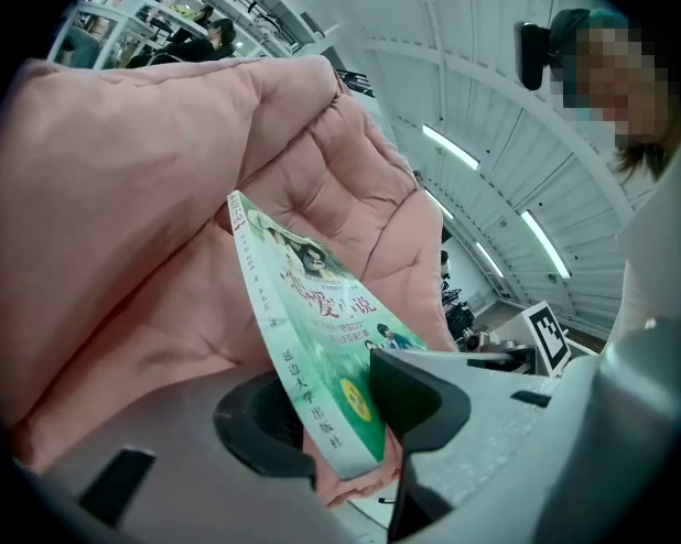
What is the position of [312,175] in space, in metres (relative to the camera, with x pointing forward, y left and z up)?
(0.334, 0.062, 0.213)

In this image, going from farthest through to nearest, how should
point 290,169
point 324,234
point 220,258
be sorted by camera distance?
1. point 324,234
2. point 290,169
3. point 220,258

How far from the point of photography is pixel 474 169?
186.5 cm

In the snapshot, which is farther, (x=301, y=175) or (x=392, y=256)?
(x=392, y=256)

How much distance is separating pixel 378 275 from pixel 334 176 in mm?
276

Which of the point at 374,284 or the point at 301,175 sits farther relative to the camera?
the point at 374,284

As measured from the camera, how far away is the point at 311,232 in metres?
0.371

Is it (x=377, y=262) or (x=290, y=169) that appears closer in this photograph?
(x=290, y=169)

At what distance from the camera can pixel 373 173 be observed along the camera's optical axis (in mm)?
395

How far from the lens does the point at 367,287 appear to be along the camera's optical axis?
416 millimetres

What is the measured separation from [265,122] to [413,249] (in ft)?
1.431

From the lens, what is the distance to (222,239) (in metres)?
0.233

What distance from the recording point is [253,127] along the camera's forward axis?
19.2cm

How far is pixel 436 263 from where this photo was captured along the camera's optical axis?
411mm

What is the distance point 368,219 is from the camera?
1.429ft

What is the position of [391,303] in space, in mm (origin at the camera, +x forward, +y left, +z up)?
(356, -113, -70)

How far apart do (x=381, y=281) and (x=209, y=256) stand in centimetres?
36.3

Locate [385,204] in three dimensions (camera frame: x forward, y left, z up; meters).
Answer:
(0.448, -0.128, 0.194)

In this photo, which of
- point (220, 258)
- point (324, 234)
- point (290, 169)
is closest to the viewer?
point (220, 258)

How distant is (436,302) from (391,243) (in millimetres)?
197

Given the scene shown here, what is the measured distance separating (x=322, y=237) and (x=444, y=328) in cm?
34.2

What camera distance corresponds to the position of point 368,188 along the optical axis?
1.359ft

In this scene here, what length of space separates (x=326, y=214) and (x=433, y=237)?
0.317 meters
